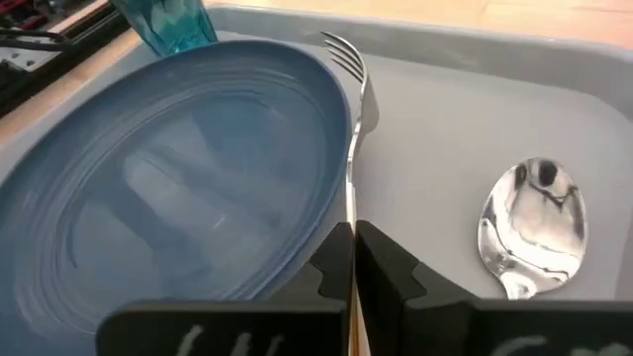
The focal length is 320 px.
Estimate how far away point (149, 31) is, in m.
0.26
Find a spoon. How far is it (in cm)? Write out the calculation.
Position in the image: (532, 233)
Endpoints: (509, 170), (556, 288)
Span in pixels = √((556 − 509)² + (288 − 170)²) = 127 px
Actual span ≈ 5.7 cm
Depth = focal length × actual span / span in pixels = 320 × 5.7 / 127 = 14.4 cm
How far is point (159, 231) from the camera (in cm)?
18.3
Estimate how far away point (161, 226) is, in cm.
18.4
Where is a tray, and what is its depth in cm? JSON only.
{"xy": [496, 99], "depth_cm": 19.8}
